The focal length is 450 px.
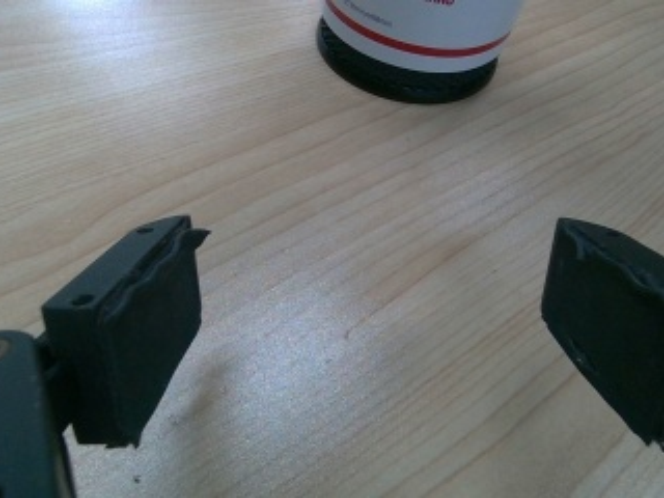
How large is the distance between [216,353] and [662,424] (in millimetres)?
99

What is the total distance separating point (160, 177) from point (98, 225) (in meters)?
0.025

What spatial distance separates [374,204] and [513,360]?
0.066m

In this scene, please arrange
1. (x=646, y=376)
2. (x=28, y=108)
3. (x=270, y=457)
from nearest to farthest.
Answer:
(x=646, y=376) → (x=270, y=457) → (x=28, y=108)

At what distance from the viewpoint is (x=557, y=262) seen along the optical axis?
0.311 ft

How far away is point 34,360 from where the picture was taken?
0.207 ft

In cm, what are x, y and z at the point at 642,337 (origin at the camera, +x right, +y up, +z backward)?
(5.1, -1.5, -7.2)

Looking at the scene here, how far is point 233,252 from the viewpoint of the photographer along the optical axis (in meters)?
0.141

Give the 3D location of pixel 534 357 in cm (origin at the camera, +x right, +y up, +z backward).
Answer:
(5.9, -3.2, -12.9)

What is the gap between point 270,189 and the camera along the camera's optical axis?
0.509 ft

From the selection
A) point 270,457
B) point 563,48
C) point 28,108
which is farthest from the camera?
point 563,48

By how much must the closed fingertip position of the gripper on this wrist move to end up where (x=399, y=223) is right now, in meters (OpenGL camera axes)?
(0.010, 0.011, -0.041)

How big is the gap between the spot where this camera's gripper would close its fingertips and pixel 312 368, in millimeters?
37

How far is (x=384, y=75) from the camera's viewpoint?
0.591ft

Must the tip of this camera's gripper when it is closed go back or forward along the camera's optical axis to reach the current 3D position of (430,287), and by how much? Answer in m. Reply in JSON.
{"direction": "forward", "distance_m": 0.028}

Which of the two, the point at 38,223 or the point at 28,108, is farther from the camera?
the point at 28,108

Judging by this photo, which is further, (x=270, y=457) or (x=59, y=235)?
(x=59, y=235)

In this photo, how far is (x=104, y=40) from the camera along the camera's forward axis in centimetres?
19.2

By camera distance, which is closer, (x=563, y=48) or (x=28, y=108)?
(x=28, y=108)

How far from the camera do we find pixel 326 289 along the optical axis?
0.136 meters

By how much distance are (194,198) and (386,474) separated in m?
0.102

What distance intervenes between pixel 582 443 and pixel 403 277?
0.066m

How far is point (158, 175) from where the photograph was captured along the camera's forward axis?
0.155 meters

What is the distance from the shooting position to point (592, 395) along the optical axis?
12.4 cm

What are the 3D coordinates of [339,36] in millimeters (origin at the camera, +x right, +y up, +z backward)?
(3, 87, -183)

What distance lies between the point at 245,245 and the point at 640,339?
10.6cm

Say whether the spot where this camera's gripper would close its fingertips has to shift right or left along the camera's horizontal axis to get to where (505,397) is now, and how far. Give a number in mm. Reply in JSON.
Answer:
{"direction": "right", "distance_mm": 35}
